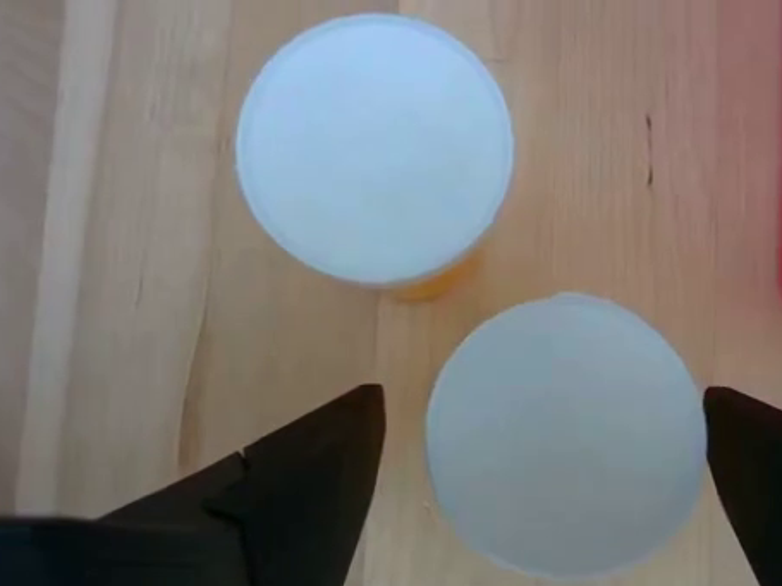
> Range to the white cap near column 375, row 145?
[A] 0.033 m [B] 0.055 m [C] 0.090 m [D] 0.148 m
C
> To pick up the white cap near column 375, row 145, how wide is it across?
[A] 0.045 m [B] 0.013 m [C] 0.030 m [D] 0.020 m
A
